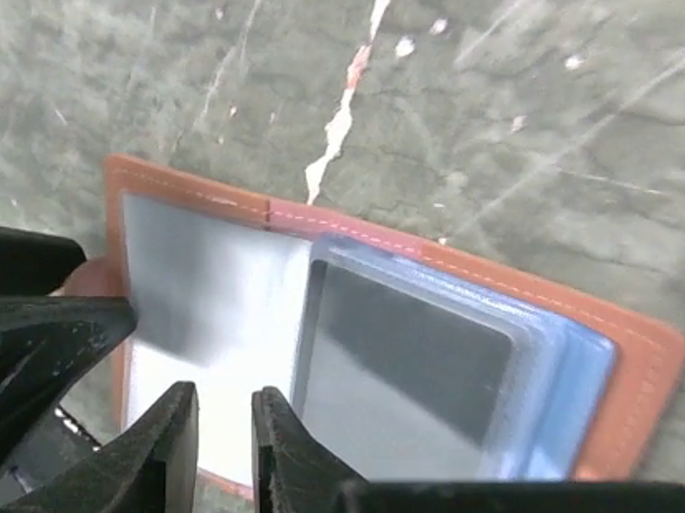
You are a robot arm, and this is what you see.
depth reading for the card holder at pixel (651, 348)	13.4 centimeters
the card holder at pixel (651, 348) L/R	right
